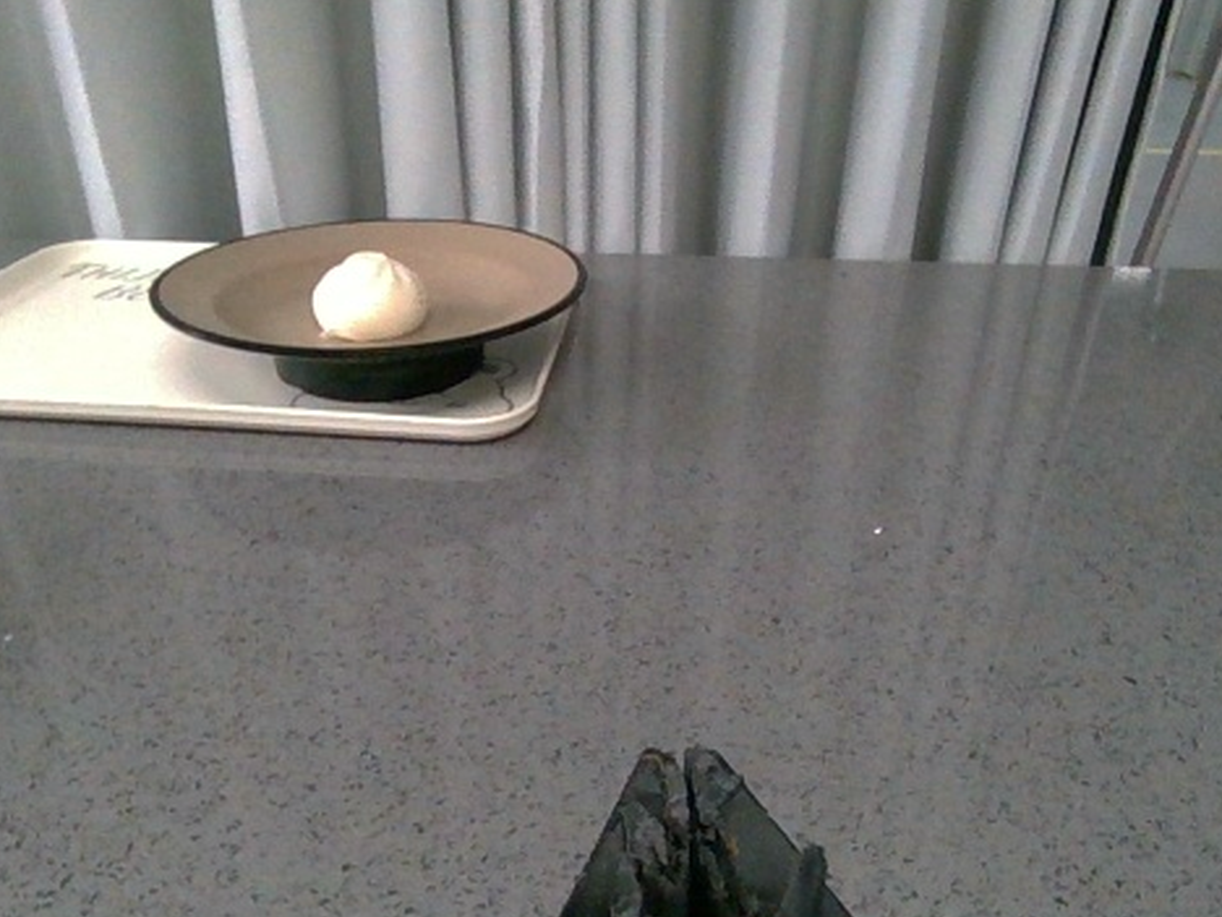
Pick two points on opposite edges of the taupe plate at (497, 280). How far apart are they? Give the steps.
True span ≈ 20.1 cm
Edges: (155, 309), (562, 309)
Apparent span = 562 - 155 = 407 px
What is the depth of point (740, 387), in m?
0.559
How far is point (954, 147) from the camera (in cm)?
74.3
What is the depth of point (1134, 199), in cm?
74.5
